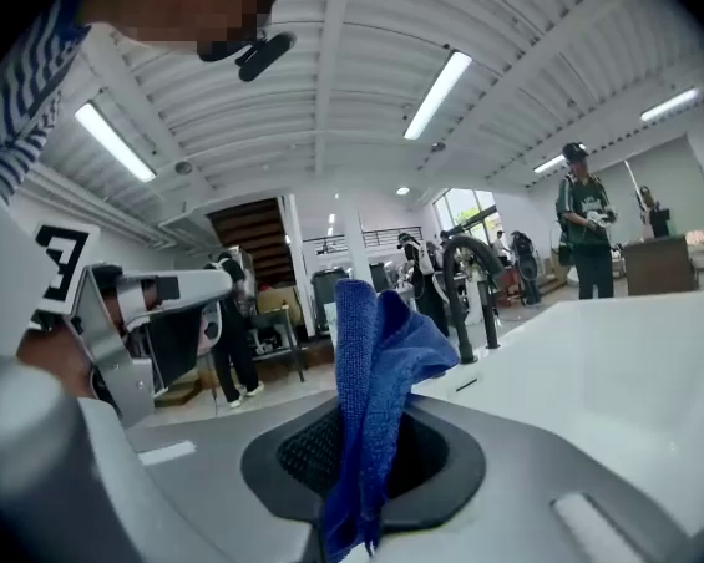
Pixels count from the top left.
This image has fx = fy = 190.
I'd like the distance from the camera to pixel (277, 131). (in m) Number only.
1.88

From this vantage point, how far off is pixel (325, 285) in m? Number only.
2.84

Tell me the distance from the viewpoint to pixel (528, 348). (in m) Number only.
0.40

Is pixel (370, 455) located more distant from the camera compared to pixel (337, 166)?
No.

